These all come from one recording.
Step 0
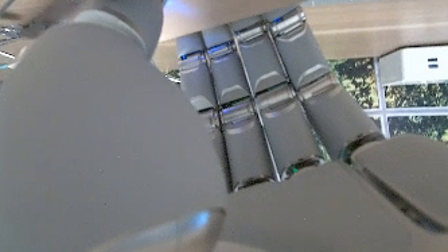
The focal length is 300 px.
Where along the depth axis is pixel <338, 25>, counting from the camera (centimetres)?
roughly 33.3 cm

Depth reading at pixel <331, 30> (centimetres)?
roughly 35.2 cm

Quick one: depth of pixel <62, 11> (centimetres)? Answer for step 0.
roughly 24.6 cm

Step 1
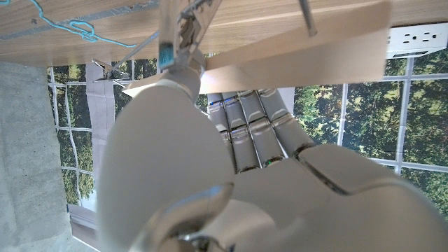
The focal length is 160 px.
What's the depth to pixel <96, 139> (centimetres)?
roughly 73.9 cm

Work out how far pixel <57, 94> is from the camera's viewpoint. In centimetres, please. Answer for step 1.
roughly 78.5 cm

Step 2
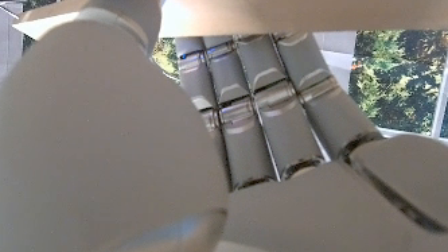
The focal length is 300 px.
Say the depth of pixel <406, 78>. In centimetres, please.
roughly 47.6 cm

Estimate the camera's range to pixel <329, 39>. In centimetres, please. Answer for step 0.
roughly 39.5 cm

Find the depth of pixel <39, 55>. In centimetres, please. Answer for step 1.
roughly 58.5 cm

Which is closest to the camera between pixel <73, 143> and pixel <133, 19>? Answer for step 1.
pixel <133, 19>

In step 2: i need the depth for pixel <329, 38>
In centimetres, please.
roughly 49.3 cm

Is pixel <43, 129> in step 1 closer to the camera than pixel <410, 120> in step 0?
nope

